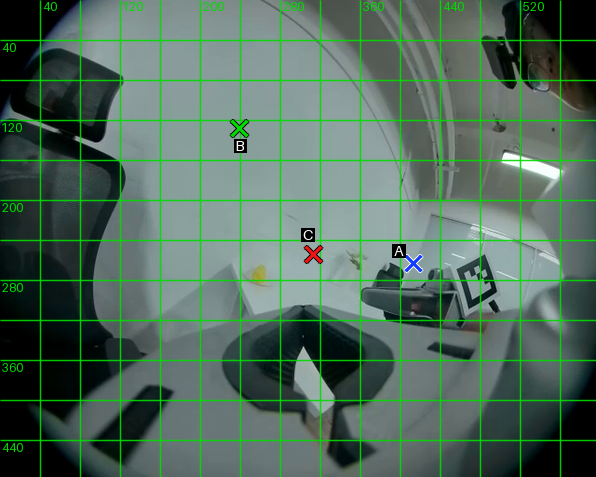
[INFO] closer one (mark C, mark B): mark B
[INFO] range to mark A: 227.2 centimetres
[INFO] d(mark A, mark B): 319.8 centimetres
